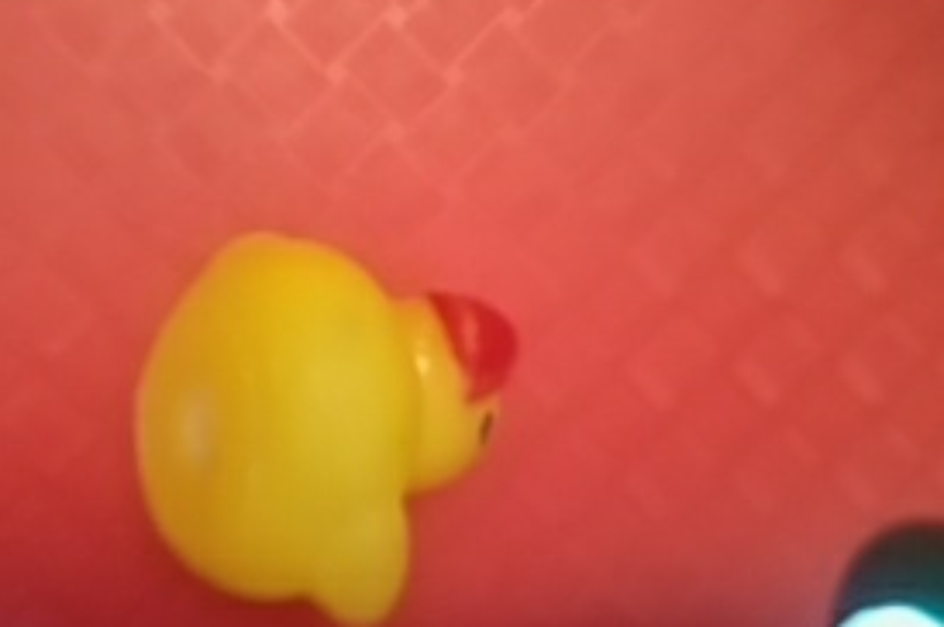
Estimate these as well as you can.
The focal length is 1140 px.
<question>What width must the gripper clear to close on the yellow duck, in inches?</question>
<answer>1.1 in</answer>
<question>What is the depth value of the yellow duck, in inches?</question>
<answer>3.6 in</answer>
